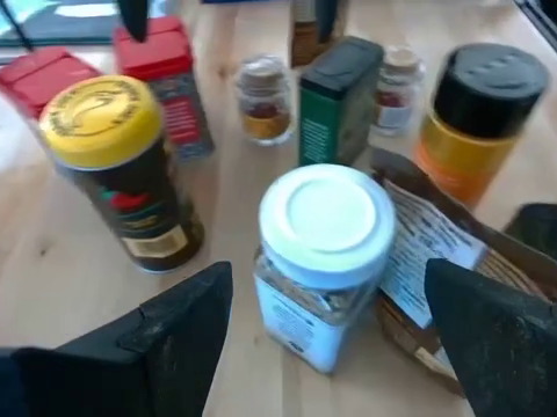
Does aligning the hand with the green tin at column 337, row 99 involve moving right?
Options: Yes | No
Yes

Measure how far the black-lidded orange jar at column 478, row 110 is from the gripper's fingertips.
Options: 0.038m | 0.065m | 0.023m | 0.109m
0.109m

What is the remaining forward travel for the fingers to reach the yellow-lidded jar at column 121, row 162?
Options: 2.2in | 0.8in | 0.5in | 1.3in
2.2in

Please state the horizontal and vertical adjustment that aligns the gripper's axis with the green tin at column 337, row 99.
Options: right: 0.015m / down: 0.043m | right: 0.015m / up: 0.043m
right: 0.015m / up: 0.043m

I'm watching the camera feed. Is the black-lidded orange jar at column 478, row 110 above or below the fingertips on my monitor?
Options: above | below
above

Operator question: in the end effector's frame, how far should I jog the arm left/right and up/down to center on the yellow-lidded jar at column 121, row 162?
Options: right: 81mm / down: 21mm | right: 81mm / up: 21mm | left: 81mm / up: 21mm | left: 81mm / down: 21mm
left: 81mm / up: 21mm

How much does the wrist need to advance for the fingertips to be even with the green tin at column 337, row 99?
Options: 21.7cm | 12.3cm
12.3cm

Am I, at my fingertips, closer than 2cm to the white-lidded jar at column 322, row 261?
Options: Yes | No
Yes

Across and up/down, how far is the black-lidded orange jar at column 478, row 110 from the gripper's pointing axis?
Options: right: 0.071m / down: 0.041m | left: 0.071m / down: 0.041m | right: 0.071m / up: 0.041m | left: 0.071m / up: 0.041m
right: 0.071m / up: 0.041m

